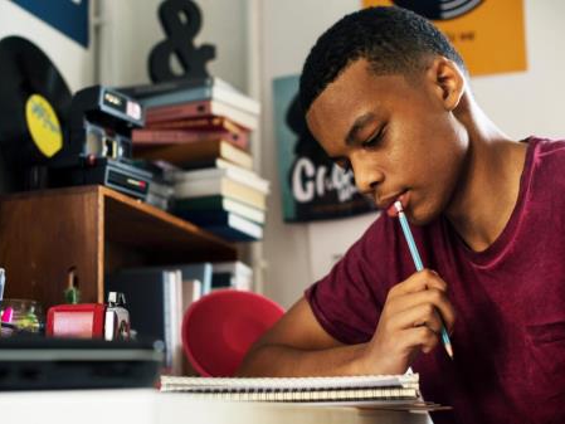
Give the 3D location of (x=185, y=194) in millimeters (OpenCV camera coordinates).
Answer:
(-207, -38, 1817)

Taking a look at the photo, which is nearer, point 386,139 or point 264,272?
point 386,139

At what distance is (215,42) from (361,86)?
1243 millimetres

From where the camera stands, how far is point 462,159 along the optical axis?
1.12 meters

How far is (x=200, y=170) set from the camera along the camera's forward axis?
72.0 inches

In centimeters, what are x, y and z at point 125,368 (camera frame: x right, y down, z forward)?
(-8, 7, 41)

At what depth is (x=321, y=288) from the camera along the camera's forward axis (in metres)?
1.33

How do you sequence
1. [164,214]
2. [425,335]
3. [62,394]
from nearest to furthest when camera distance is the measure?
[62,394], [425,335], [164,214]

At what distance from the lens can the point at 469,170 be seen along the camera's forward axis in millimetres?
1161

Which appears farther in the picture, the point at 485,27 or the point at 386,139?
the point at 485,27

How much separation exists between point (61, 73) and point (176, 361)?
2.25 feet

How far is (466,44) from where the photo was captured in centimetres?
202

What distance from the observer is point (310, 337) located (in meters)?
1.29

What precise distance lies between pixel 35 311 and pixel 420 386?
1.95 feet

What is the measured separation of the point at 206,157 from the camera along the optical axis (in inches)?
72.9

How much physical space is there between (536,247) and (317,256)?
0.98 metres

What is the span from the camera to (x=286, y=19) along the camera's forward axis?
218 centimetres

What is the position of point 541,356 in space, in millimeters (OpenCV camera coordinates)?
(325, 182, 1089)

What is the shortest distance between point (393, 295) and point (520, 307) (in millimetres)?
215

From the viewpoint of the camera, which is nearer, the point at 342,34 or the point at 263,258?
the point at 342,34

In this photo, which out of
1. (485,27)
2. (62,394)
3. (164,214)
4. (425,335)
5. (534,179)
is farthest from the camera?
(485,27)

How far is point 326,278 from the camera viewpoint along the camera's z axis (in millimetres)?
1345

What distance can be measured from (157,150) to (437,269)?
0.87m
